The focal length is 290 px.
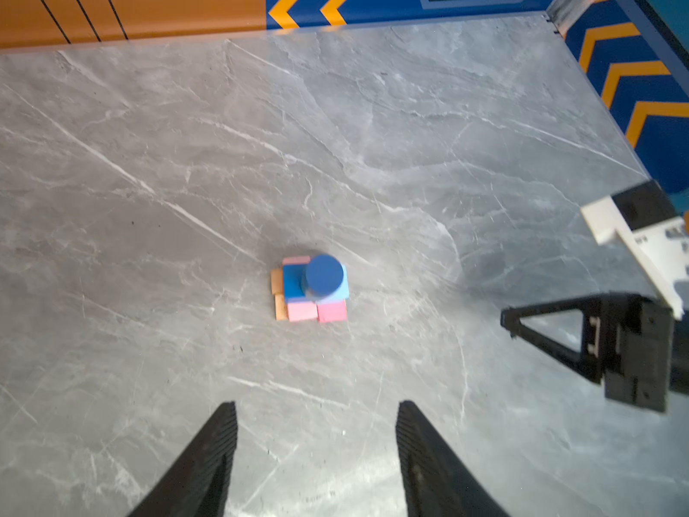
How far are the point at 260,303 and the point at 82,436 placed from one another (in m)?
0.188

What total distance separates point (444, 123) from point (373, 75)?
0.415ft

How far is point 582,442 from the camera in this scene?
1.146ft

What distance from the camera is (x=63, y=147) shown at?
0.993 ft

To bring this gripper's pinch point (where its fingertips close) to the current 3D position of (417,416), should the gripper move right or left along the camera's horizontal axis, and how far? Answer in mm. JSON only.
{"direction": "right", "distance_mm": 30}

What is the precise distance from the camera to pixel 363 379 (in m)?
0.311

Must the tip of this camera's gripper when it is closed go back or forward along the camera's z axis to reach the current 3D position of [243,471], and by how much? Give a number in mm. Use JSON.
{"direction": "forward", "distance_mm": 168}

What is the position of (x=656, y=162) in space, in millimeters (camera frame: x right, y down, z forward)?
(541, -157, 559)

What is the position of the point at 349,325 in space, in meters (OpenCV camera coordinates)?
(0.004, 0.069, 0.323)

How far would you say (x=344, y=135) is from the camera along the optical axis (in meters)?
0.396

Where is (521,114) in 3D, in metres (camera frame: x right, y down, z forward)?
(0.277, -0.213, 0.484)

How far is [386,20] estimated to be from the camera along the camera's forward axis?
50.5cm

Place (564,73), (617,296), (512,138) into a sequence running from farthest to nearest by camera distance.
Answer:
(564,73)
(512,138)
(617,296)

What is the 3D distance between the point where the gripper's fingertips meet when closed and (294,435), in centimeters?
22.0

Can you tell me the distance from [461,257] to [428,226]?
55mm

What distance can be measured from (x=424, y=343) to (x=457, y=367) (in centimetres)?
4.4

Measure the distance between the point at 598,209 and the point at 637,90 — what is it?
499 millimetres

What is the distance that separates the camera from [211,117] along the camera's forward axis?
1.171ft

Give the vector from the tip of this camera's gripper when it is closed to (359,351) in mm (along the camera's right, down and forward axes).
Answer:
(25, 45, 224)

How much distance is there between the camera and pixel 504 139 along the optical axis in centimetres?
45.9

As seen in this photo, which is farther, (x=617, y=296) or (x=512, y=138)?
(x=512, y=138)

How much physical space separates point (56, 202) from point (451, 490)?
41.4cm

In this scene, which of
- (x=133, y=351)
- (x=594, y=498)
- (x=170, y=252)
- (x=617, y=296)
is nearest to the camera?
(x=617, y=296)

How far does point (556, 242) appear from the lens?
0.424m

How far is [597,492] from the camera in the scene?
0.337 meters

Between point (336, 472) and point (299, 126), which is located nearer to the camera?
point (336, 472)

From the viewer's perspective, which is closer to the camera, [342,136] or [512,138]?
[342,136]
